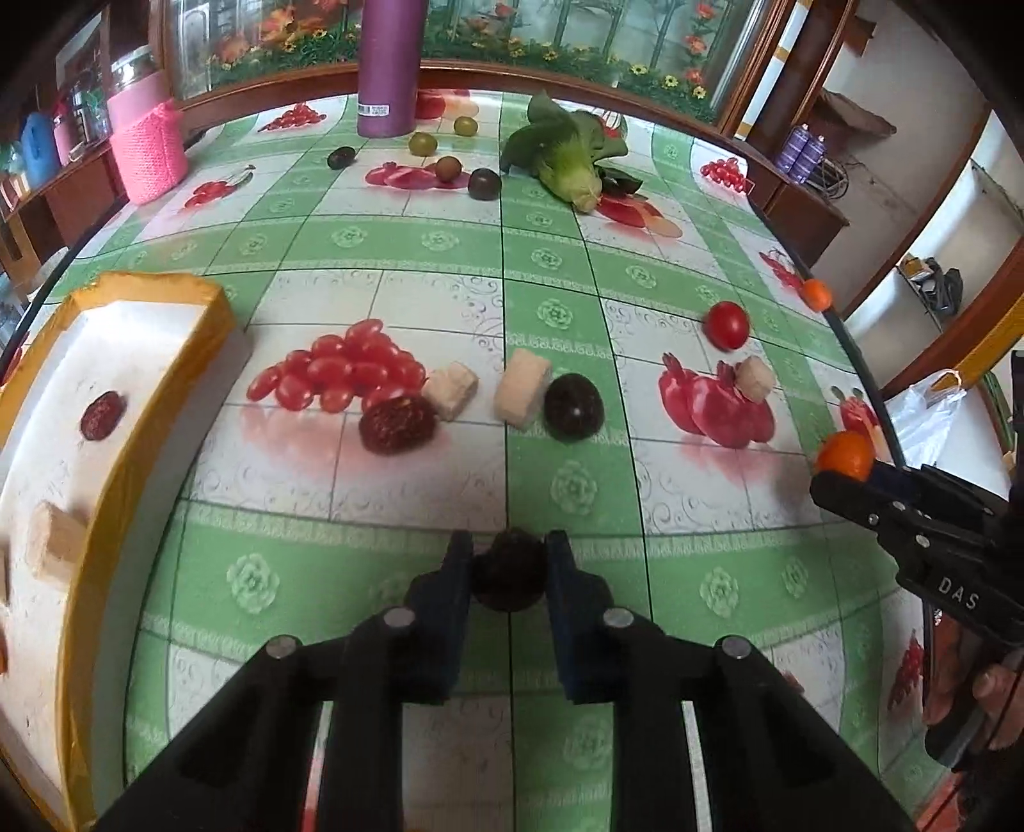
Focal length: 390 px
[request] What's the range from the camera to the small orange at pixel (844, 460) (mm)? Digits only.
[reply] 133
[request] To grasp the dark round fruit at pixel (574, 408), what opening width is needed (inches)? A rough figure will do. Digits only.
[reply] 1
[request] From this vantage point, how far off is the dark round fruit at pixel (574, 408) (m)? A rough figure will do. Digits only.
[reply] 0.15
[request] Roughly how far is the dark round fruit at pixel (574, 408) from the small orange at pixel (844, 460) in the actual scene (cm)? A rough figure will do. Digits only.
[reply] 13
